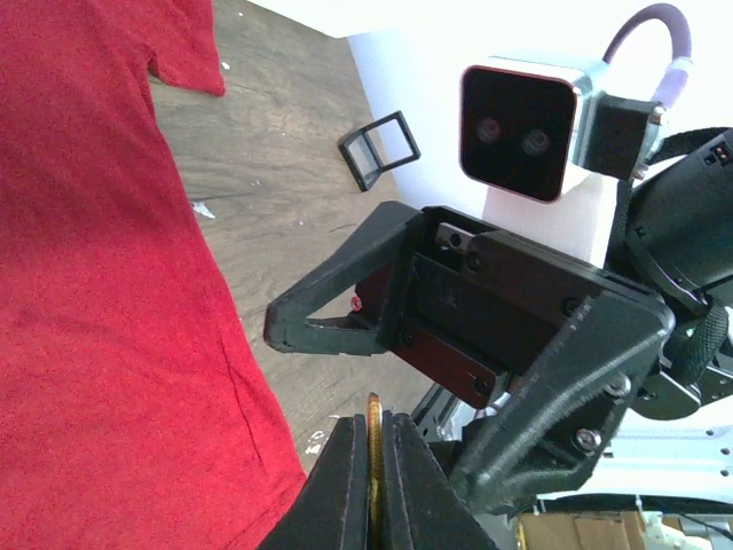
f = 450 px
**Question:** Compute the depth of the point at (67, 327) in camera coordinates. Round it. Don't use digits.
**Answer:** Twenty-five centimetres

**Question:** Where along the depth axis is the point at (349, 228), counting from the camera? Round it. Don't use digits.
**Answer:** Fifty-six centimetres

**Question:** Of the two, the point at (110, 100) and the point at (359, 319), which is closest to the camera?
**Answer:** The point at (359, 319)

**Question:** camera to the point at (131, 45) longer than camera to the point at (652, 324)?
**Answer:** Yes

**Question:** What's the as-the-crow-flies distance from the point at (652, 324) to the point at (349, 228)? Round it. Don't use digits.
**Answer:** Forty-five centimetres

**Question:** Range to the point at (582, 62)? Round it. Don't use digits.
**Answer:** Fourteen centimetres

**Question:** So how far is the point at (582, 62) from the point at (67, 327)? Round it. Don't use digits.
**Answer:** Twenty-eight centimetres

